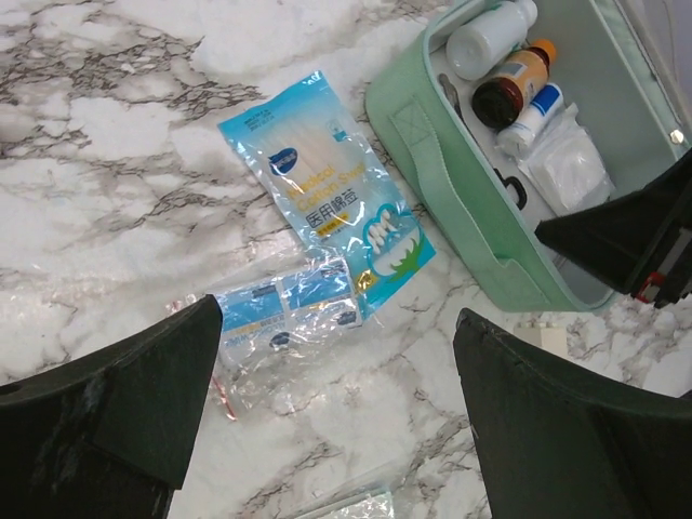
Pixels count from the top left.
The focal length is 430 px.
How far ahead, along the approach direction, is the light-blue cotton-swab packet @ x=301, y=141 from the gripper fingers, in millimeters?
189 millimeters
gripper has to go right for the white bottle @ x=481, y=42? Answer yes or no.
yes
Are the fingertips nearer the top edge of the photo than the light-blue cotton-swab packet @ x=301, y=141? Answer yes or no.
no
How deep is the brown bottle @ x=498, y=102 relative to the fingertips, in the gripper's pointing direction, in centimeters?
26.4 centimeters
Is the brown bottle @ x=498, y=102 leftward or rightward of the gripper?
right
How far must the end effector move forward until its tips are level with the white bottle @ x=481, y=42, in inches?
11.3 inches
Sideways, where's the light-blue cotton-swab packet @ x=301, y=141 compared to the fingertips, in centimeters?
left by 2.9 centimeters
